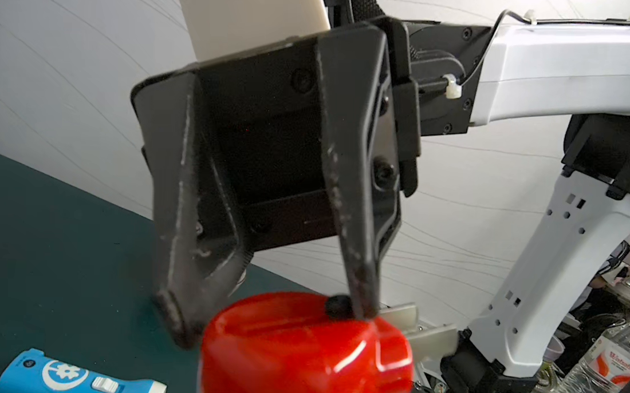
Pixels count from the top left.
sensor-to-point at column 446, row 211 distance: 683 millimetres.
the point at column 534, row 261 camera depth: 373 millimetres.
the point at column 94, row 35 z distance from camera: 601 millimetres.
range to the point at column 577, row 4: 581 millimetres.
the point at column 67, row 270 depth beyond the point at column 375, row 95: 242 millimetres.
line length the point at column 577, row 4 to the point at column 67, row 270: 722 millimetres.
